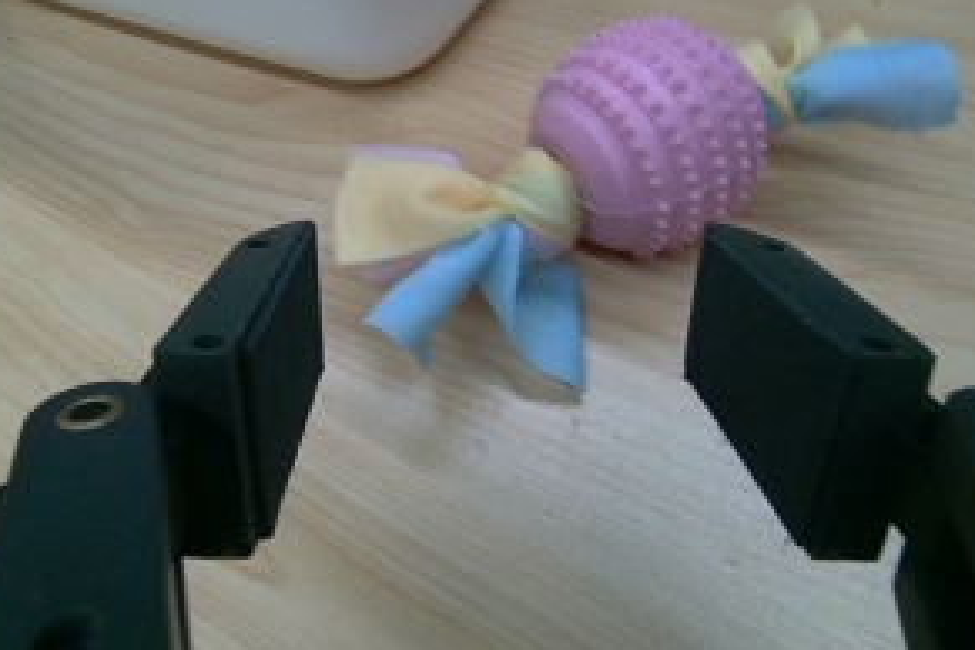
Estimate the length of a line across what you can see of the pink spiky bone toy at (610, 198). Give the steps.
Physical size ≈ 14.8 cm
Opposite edges: (369, 321), (922, 41)
Size in pixels = sqrt((922 - 369)^2 + (321 - 41)^2) = 620 px
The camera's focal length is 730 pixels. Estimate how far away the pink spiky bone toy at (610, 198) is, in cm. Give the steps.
Distance = focal length * physical size / size in pixels = 730 * 14.8 / 620 = 17.4 cm
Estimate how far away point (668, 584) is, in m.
0.148
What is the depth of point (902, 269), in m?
0.186
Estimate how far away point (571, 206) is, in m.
0.172
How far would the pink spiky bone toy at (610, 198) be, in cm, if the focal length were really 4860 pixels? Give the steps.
Distance = focal length * physical size / size in pixels = 4860 * 14.8 / 620 = 116.0 cm
